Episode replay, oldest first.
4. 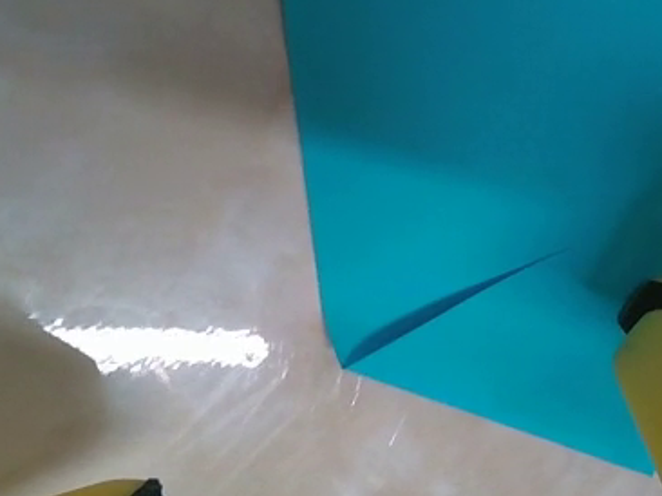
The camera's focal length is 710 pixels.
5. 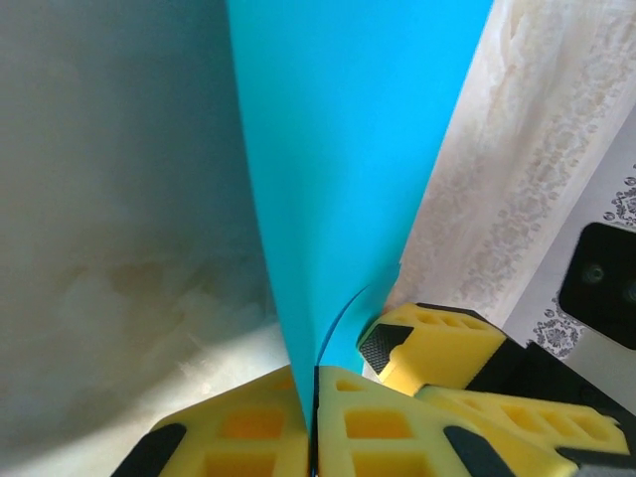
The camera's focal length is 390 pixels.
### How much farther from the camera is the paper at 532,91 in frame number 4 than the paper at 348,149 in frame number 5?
0.031 metres.

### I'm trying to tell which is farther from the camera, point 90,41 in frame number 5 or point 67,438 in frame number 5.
Point 67,438 in frame number 5.

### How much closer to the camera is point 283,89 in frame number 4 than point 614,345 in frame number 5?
0.057 metres.

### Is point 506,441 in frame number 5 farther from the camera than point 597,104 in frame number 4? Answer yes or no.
No.

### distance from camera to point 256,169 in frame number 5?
About 0.073 metres.

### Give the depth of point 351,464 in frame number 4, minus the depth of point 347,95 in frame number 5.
0.056 metres.

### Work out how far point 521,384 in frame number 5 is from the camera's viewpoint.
About 0.165 metres.

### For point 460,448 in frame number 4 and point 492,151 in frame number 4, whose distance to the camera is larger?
Point 460,448 in frame number 4.

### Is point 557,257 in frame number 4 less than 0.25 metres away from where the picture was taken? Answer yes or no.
Yes.

